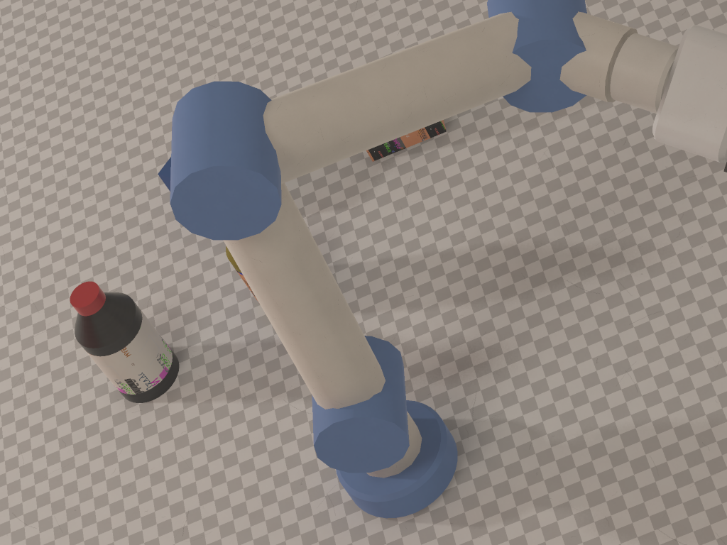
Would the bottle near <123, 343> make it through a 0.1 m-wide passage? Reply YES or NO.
YES.

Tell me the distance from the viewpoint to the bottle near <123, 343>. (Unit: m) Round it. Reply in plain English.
The bottle near <123, 343> is at a depth of 1.8 m.

